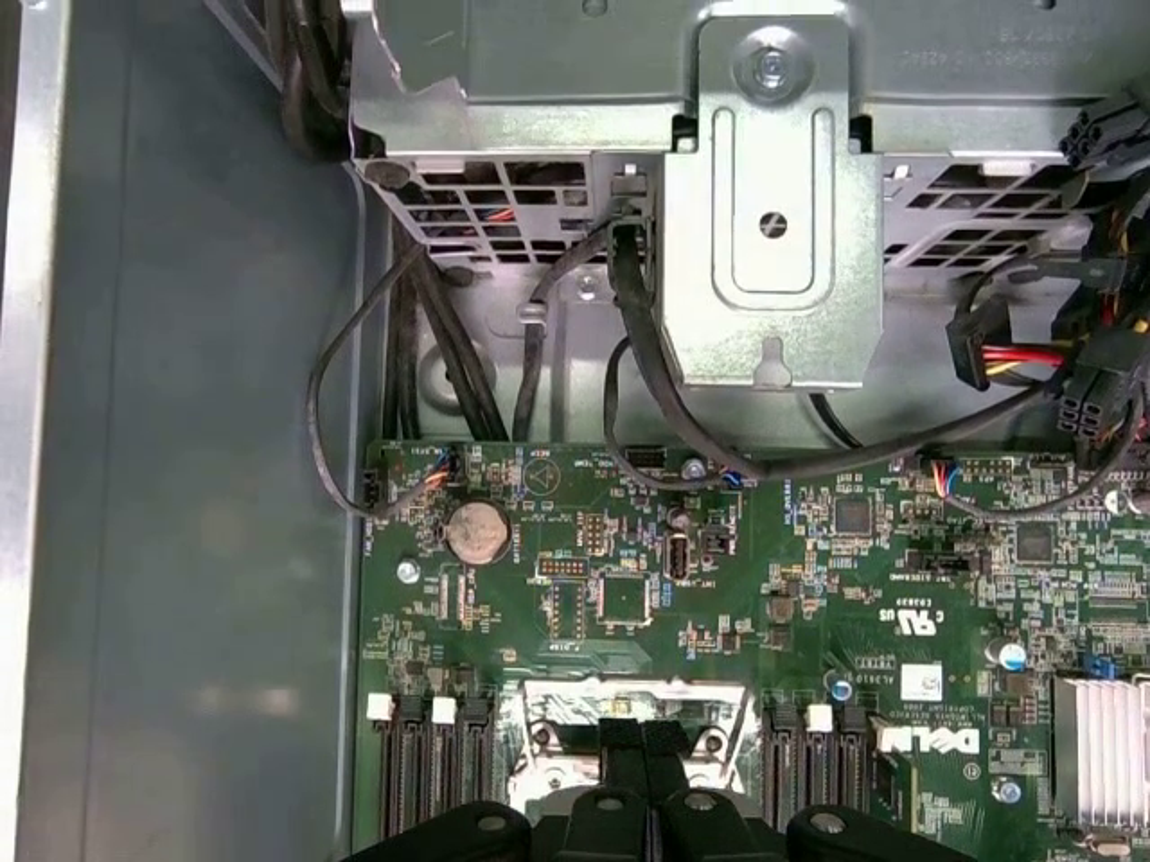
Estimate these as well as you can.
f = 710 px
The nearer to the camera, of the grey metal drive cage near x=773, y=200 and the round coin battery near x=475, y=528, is the grey metal drive cage.
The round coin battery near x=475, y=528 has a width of 2.2 centimetres.
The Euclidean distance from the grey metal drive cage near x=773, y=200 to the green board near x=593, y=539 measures 12.3 centimetres.
